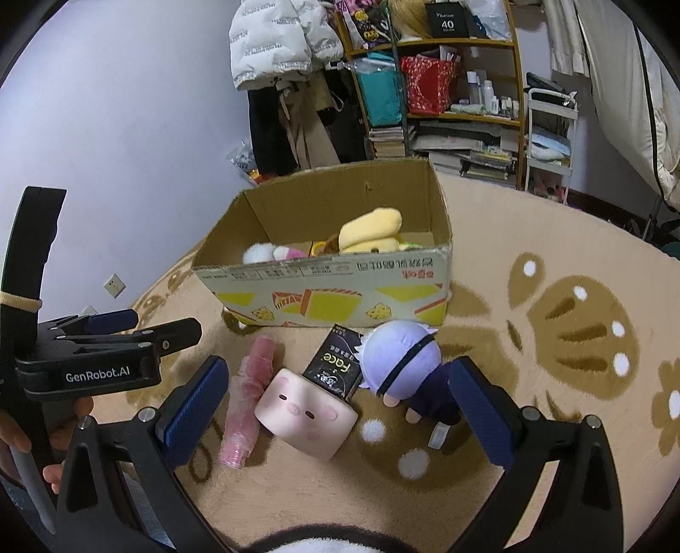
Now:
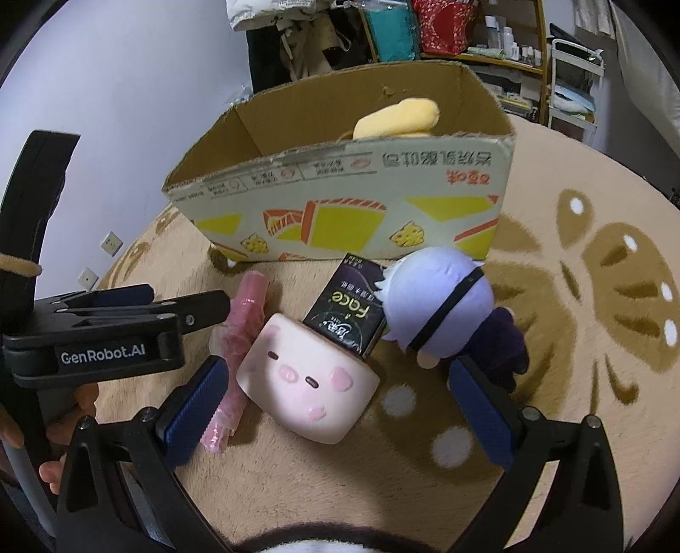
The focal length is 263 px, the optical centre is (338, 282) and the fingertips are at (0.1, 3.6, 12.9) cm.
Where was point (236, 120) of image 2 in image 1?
[246, 205]
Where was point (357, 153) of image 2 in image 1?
[340, 262]
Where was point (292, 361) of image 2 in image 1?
[295, 400]
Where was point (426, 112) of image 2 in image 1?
[392, 221]
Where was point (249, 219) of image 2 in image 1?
[260, 297]
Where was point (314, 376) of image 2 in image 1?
[311, 410]
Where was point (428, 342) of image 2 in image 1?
[389, 388]
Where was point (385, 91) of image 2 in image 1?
[367, 186]
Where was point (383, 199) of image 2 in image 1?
[359, 289]
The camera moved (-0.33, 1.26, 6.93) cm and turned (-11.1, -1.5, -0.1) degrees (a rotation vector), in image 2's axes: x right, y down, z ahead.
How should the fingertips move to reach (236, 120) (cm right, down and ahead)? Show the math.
Match in image 1: (246, 205)
Lens distortion: too large to triangulate
Estimated depth ≈ 23.7 cm
Right of the camera ≈ -11.4 cm
Down from the camera ≈ -18.0 cm
From the fingertips = (right, down, depth) - fingertips = (-11.4, -18.0, 23.7) - (0.1, 3.6, 12.9) = (-11.5, -21.6, 10.8) cm
Between the fingers? no
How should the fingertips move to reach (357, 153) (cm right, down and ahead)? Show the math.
Match in image 1: (340, 262)
Lens distortion: too large to triangulate
Estimated depth ≈ 12.1 cm
Right of the camera ≈ 0.9 cm
Down from the camera ≈ -6.5 cm
From the fingertips = (right, down, depth) - fingertips = (0.9, -6.5, 12.1) - (0.1, 3.6, 12.9) = (0.8, -10.1, -0.8) cm
Between the fingers? no
